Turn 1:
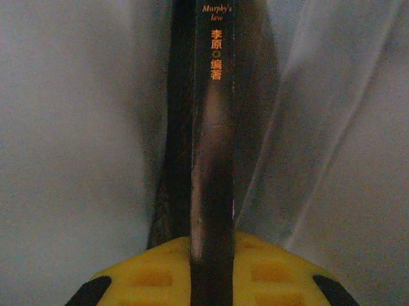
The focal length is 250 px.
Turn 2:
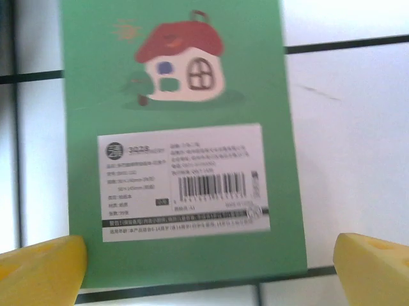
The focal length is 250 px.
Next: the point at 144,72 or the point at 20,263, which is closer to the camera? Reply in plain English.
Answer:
Comparing the point at 144,72 with the point at 20,263, the nearer to the camera is the point at 20,263.
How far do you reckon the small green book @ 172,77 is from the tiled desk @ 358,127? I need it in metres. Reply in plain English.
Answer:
The small green book @ 172,77 and the tiled desk @ 358,127 are 0.086 meters apart.
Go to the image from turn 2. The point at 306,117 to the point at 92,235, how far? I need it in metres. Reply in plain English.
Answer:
distance from the point at 306,117 to the point at 92,235 is roughly 0.103 meters
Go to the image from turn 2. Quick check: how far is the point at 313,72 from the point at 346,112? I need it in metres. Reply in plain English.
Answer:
A string stretched from the point at 313,72 to the point at 346,112 would measure 0.024 meters.
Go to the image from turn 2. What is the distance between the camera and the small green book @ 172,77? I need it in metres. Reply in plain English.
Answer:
The depth of the small green book @ 172,77 is 0.102 meters.
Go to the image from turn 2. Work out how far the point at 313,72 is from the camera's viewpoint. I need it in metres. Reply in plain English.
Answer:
The point at 313,72 sits 0.116 meters from the camera.
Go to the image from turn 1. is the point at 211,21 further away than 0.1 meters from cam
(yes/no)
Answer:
No
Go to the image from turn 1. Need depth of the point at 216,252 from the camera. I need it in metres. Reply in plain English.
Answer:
The point at 216,252 has a depth from the camera of 0.062 meters.
